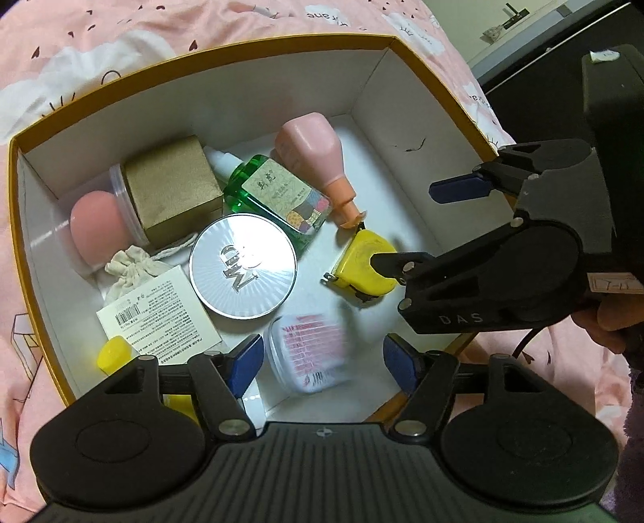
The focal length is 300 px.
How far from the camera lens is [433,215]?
27.8 centimetres

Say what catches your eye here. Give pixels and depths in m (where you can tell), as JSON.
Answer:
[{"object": "yellow tape measure", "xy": [362, 265]}, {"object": "gold-rimmed box", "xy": [282, 92], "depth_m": 0.206}, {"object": "pink label", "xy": [309, 354], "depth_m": 0.142}]

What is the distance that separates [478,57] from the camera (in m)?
1.486

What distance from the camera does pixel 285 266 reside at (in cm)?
20.4

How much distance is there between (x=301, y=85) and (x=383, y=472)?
0.817 feet

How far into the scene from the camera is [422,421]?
0.062m

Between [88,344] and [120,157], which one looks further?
[120,157]

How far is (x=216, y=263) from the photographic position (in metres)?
0.189

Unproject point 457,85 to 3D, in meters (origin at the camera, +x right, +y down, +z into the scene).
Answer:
(0.370, -0.502, 0.652)

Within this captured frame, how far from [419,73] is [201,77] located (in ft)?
0.565

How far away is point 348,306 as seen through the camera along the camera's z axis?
0.798 feet

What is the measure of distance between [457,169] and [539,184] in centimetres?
11.6

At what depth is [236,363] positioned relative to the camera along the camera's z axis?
10.7 centimetres

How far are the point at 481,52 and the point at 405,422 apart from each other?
7.634ft

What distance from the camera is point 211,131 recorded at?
203mm

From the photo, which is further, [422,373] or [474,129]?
[474,129]

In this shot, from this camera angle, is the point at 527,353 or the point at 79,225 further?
the point at 527,353

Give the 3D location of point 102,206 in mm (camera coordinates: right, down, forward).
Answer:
(-139, -39, 149)
